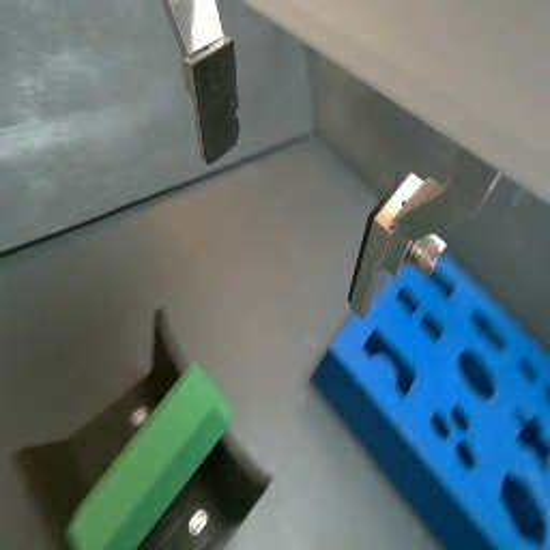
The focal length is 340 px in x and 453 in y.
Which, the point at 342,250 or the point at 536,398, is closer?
the point at 536,398

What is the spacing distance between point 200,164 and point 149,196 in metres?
0.080

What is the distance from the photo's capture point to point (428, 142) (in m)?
0.496

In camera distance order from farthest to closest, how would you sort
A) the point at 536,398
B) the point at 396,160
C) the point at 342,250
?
1. the point at 396,160
2. the point at 342,250
3. the point at 536,398

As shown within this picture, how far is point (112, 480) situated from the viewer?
7.83 inches

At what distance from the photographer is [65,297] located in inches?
12.11

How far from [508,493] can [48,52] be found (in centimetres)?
54.2

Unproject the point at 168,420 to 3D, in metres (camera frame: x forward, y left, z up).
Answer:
(0.202, 0.061, -0.066)

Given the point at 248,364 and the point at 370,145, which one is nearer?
the point at 248,364

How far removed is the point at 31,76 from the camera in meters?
0.316

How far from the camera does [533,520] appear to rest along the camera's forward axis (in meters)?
0.294

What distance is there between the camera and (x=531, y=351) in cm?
39.7

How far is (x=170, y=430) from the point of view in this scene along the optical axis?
200mm

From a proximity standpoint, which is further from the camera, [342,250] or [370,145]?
[370,145]

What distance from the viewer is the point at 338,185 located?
543mm

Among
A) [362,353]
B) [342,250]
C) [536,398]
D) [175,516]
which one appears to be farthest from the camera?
[342,250]

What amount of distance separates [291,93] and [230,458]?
0.468m

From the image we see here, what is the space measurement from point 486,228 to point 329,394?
1.043 feet

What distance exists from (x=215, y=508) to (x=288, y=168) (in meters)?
0.380

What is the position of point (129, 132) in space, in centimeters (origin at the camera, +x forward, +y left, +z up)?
(37.8, 15.7, 12.2)

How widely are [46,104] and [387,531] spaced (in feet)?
1.433

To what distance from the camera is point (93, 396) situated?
0.273m

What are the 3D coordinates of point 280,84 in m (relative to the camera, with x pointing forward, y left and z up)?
(0.542, -0.019, 0.232)
